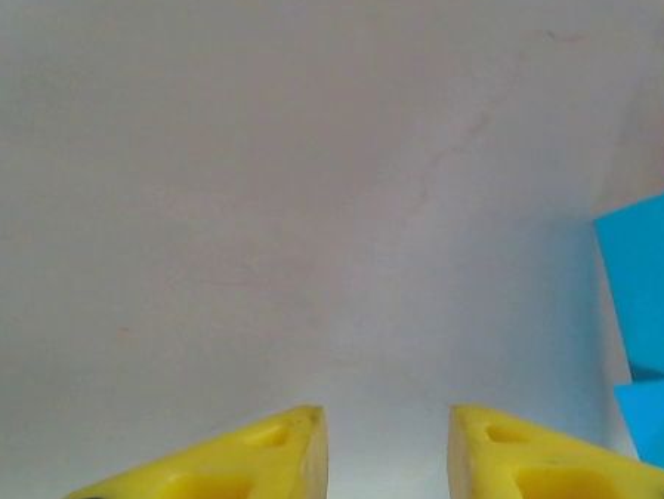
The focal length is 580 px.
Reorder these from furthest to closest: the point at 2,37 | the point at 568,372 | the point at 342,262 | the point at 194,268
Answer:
the point at 568,372
the point at 342,262
the point at 194,268
the point at 2,37

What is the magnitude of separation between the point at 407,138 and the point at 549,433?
20.2 centimetres

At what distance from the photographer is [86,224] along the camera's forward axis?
183 millimetres

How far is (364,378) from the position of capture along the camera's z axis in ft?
0.794

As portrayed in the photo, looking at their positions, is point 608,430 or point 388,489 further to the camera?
point 608,430

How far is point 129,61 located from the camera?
194mm

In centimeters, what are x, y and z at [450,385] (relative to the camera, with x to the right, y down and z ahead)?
(5.5, 6.3, 27.1)

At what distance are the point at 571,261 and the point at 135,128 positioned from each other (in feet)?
0.847

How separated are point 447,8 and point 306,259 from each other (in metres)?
0.157

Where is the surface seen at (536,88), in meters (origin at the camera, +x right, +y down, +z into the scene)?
(0.121, -0.095, 0.331)

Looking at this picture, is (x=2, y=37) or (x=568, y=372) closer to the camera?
(x=2, y=37)

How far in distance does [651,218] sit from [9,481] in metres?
0.305

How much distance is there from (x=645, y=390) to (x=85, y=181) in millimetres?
299

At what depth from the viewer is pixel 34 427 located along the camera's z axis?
0.173m

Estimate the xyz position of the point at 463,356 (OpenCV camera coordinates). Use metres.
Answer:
(0.063, 0.051, 0.278)

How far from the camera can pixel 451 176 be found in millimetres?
282

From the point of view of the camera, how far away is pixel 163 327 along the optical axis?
19.5cm

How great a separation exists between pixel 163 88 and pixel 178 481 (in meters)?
0.157

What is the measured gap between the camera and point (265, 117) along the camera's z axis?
0.730 ft

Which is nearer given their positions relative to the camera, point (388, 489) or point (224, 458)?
point (224, 458)

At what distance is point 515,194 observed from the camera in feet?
1.022

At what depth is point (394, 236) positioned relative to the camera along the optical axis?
0.257m

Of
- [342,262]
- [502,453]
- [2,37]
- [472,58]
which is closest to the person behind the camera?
[502,453]
